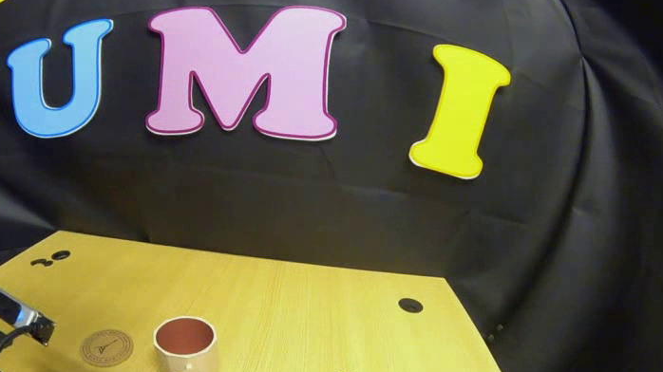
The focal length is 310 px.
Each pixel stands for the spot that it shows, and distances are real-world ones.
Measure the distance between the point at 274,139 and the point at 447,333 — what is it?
490mm

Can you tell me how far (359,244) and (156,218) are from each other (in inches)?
17.72

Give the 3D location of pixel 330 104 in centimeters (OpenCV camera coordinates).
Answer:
(0.3, -15.9, 51.1)

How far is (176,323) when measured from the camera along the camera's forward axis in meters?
0.283

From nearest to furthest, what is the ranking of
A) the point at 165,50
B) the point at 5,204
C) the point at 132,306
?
the point at 132,306 → the point at 165,50 → the point at 5,204

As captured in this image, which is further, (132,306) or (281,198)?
(281,198)

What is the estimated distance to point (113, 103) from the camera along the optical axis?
47.5cm

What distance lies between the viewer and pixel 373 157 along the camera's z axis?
0.543 meters

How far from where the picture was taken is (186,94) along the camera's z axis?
0.485 m

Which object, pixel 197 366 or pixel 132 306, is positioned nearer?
pixel 197 366

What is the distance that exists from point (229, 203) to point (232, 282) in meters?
0.178

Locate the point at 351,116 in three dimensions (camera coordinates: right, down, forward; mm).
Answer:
(39, -137, 518)

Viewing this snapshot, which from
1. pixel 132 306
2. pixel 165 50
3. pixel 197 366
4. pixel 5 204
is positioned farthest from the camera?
pixel 5 204

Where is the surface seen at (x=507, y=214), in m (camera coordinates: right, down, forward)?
(0.378, 0.044, 0.571)

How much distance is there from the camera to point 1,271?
0.374 metres

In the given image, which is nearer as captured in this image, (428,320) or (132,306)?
(132,306)

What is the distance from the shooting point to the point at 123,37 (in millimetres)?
427

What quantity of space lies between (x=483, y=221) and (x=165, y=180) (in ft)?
2.155

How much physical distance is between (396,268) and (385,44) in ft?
1.654

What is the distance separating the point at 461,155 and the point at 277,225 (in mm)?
393

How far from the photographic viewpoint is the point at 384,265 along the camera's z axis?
0.636 m

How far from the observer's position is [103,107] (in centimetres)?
47.4

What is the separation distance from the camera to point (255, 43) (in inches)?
18.25
